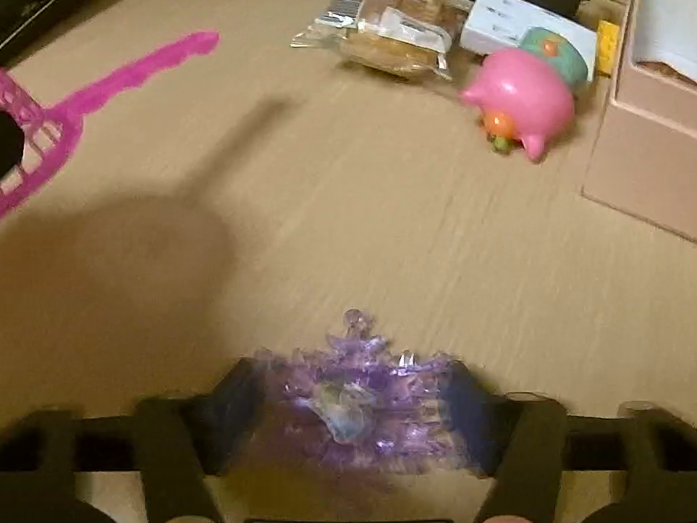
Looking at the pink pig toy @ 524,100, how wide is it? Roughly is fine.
0.05 m
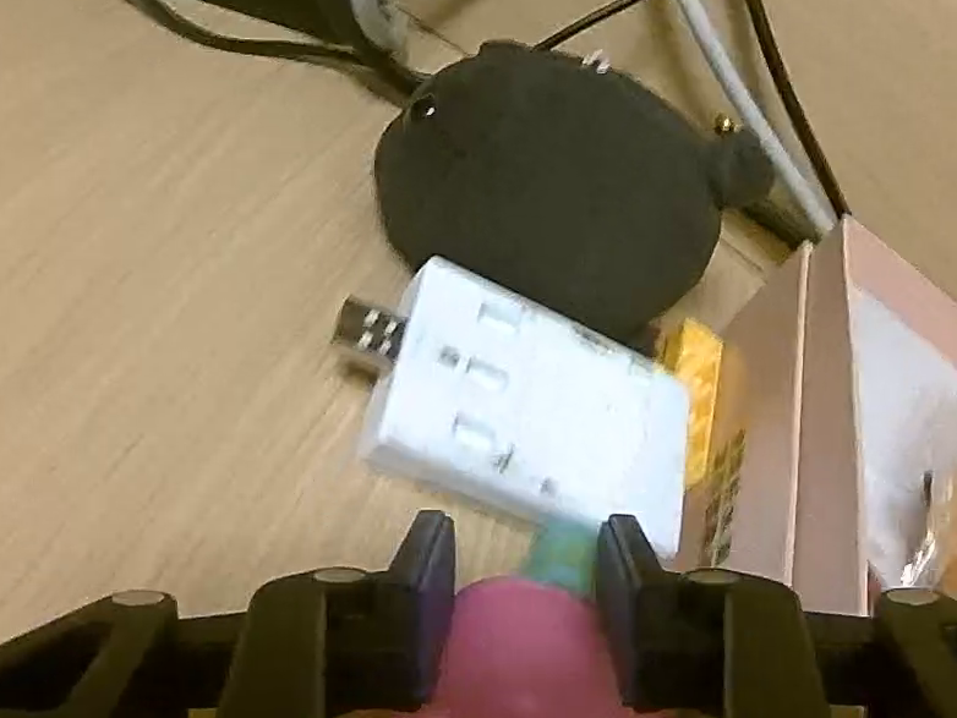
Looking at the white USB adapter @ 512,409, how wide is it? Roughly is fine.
0.05 m
